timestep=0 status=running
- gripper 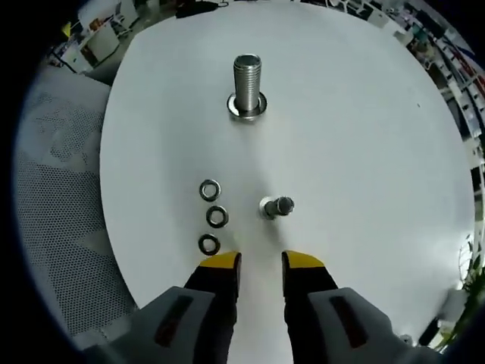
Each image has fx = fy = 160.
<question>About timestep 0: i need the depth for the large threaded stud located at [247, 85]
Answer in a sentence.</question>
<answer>The camera is separated from the large threaded stud located at [247, 85] by 10.3 cm.</answer>
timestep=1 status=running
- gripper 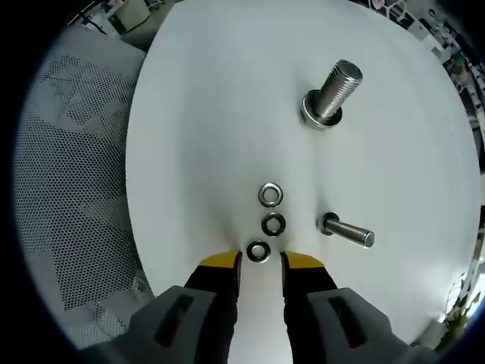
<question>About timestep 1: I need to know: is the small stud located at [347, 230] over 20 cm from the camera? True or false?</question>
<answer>False</answer>
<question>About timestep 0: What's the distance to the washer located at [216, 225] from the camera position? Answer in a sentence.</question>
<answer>The washer located at [216, 225] is at a depth of 13.2 cm.</answer>
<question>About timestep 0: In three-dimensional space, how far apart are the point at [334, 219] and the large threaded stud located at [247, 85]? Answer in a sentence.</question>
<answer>The actual distance between the point at [334, 219] and the large threaded stud located at [247, 85] is close to 13.8 cm.</answer>
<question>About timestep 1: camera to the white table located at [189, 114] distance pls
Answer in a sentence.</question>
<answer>In camera coordinates, the white table located at [189, 114] has a depth of 13.6 cm.</answer>
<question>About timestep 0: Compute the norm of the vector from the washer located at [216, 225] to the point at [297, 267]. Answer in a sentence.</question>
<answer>The real-world distance between the washer located at [216, 225] and the point at [297, 267] is approximately 7.6 cm.</answer>
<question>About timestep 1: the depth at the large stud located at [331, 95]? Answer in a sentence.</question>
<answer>In camera coordinates, the large stud located at [331, 95] has a depth of 8.9 cm.</answer>
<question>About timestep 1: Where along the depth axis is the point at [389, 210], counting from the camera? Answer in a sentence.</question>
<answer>The image puts the point at [389, 210] at a depth of 12.6 cm.</answer>
